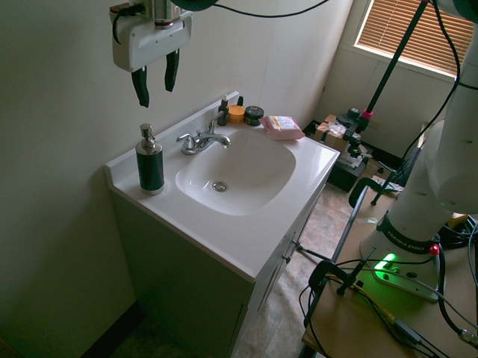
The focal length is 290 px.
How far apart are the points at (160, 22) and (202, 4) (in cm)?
14.8
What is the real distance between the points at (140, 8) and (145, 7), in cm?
1.0
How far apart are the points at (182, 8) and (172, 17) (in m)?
0.11
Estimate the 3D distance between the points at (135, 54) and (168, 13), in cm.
9.0
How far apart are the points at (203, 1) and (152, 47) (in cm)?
17.9
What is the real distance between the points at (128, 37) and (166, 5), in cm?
8.6
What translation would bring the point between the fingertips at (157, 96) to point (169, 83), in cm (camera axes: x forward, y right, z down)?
1.4, 2.5, -3.3
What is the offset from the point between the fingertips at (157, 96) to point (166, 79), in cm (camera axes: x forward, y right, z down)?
1.0, 1.9, -4.2
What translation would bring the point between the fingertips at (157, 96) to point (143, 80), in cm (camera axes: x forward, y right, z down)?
-8.1, -0.4, -0.8
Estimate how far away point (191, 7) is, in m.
0.41
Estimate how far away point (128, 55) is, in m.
0.50
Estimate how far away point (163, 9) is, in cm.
49.8
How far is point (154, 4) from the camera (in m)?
0.49
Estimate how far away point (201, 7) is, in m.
0.42
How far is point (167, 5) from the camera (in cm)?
49.8
